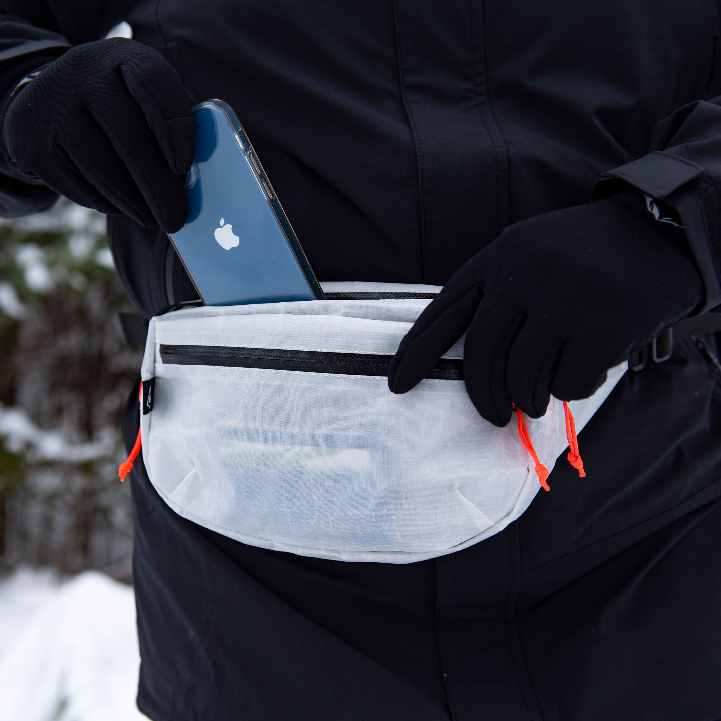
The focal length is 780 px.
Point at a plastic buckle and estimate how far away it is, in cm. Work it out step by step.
Location: (653, 351)
Endpoints: (629, 368), (673, 337)
Size in the image = √((673 - 629)² + (368 - 337)²) = 54 px
True size ≈ 3.3 cm
Depth = focal length · true size / size in the image = 780 · 3.3 / 54 = 47.7 cm
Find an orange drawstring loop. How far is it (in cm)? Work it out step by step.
Location: (135, 448)
Endpoints: (123, 480), (142, 381)
Size in the image = √((142 - 123)² + (480 - 381)²) = 101 px
True size ≈ 6.6 cm
Depth = focal length · true size / size in the image = 780 · 6.6 / 101 = 51.0 cm
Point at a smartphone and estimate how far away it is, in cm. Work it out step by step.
Location: (236, 222)
Endpoints: (200, 104), (262, 301)
Size in the image = √((262 - 200)² + (301 - 104)²) = 207 px
True size ≈ 12.7 cm
Depth = focal length · true size / size in the image = 780 · 12.7 / 207 = 47.9 cm
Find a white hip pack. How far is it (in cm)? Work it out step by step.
Location: (330, 430)
Endpoints: (146, 391), (590, 481)
Size in the image = √((590 - 146)² + (481 - 391)²) = 453 px
True size ≈ 26.2 cm
Depth = focal length · true size / size in the image = 780 · 26.2 / 453 = 45.1 cm
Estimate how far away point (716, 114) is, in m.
0.427
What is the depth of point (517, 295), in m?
0.393
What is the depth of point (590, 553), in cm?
47.6
